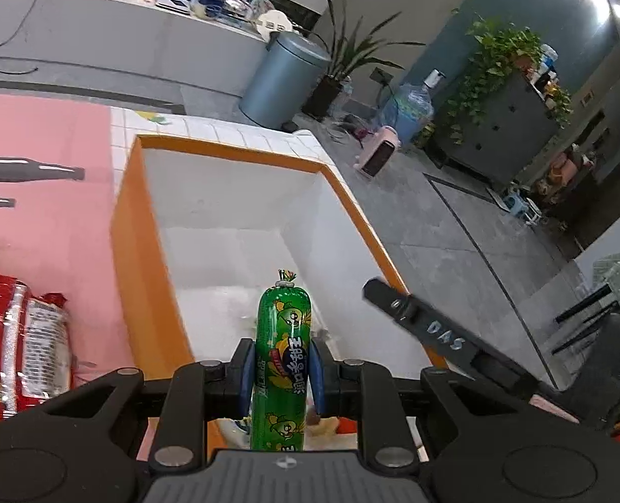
At what distance from the camera does the tablecloth at (203, 129) appear? Round it.
53 centimeters
What's nearer the camera in this picture, the spot at pixel (154, 364) or the spot at pixel (326, 299)?
the spot at pixel (154, 364)
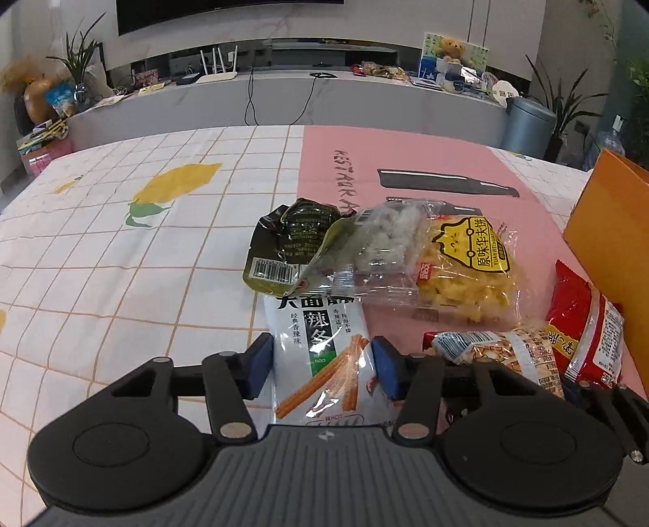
At what distance from the camera does the white spicy-stick packet at (325, 357) appear? Round it.
15 centimeters
What's nearer the camera in this picture, the spot at pixel (471, 121) or the spot at pixel (514, 216)?
the spot at pixel (514, 216)
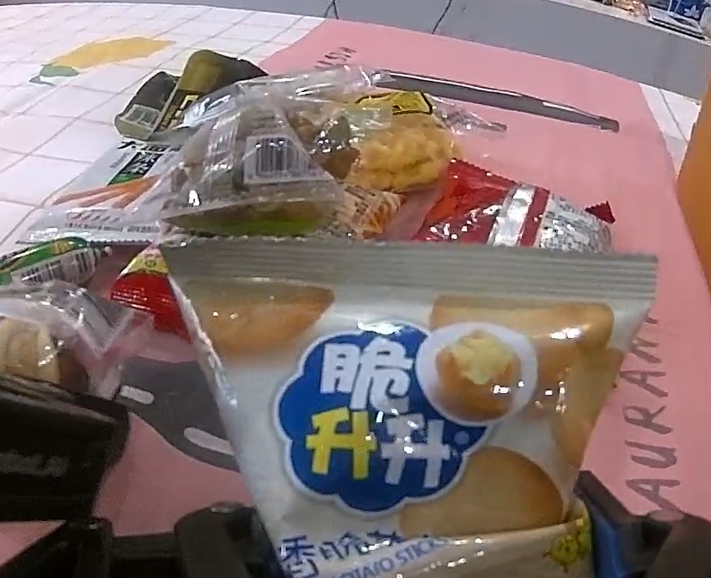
At what distance from the camera does the spot at pixel (137, 359) appear? Round it.
21 centimeters
What's nearer the camera in this picture, the spot at pixel (330, 319) or the spot at pixel (187, 467)?
the spot at pixel (330, 319)
